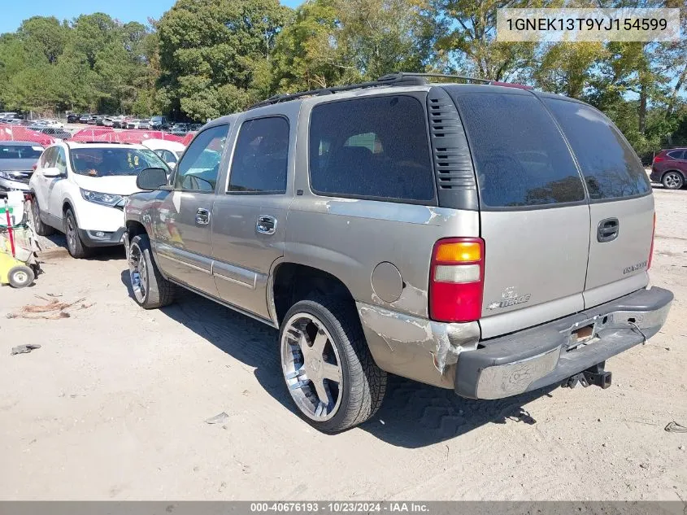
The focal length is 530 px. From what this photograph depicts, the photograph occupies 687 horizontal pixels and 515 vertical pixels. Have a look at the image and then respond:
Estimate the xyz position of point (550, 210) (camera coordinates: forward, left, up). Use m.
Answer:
(2.70, -1.06, 0.24)

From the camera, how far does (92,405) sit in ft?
11.9

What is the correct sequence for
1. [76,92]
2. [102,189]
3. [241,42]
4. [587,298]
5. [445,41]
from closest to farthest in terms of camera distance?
[587,298] → [102,189] → [445,41] → [241,42] → [76,92]

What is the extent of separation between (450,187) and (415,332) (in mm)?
725

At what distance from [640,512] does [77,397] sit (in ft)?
11.7

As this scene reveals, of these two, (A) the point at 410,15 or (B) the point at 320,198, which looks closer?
(B) the point at 320,198

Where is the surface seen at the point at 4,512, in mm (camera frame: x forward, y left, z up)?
(2613, 1687, -1270)

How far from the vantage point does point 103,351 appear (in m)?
4.59

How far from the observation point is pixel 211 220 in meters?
4.10

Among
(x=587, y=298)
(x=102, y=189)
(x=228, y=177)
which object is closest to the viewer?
(x=587, y=298)

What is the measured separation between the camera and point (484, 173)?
2543 mm

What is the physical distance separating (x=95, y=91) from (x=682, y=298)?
279 feet

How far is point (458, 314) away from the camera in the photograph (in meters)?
2.49

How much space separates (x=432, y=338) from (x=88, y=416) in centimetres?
243

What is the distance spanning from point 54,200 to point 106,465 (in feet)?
22.6

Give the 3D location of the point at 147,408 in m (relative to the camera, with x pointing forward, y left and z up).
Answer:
(3.60, 1.34, -1.03)

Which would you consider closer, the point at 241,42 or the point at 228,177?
the point at 228,177

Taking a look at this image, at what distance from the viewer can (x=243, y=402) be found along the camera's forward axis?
3697 millimetres

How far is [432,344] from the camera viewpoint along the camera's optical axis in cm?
254

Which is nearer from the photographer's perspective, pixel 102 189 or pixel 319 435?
pixel 319 435

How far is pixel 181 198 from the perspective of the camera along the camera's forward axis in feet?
15.1

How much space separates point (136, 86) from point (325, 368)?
85.0 meters

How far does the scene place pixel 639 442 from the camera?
312cm
